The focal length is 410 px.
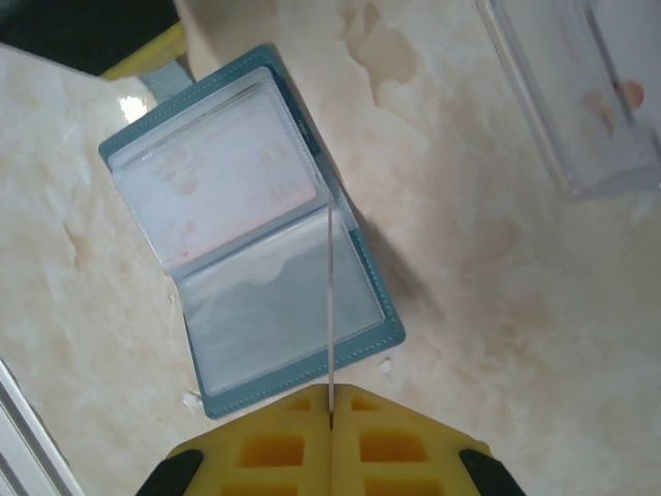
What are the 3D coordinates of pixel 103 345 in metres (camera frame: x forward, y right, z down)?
(0.237, -0.134, 0.055)

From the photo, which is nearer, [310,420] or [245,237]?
[310,420]

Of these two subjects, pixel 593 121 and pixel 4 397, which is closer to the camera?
pixel 593 121

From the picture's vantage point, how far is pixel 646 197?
190 millimetres

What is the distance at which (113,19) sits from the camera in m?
0.12

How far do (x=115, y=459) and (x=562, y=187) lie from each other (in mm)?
302

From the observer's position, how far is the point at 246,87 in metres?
0.19

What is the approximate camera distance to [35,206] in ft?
0.73

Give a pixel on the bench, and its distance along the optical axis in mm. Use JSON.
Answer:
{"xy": [496, 310], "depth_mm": 209}

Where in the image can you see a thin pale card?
[331, 300]

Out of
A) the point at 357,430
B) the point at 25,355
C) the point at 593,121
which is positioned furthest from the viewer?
the point at 25,355

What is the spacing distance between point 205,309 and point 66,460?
0.511ft

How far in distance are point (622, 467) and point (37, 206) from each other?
35.2 centimetres

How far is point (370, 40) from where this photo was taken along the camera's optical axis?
18.9 cm

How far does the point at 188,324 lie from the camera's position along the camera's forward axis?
207 millimetres

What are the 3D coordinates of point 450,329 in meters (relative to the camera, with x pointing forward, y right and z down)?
(0.214, 0.063, 0.040)

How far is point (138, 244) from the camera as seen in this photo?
0.729 feet

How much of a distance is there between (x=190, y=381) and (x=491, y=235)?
0.19 meters

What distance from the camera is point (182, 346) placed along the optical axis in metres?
0.23
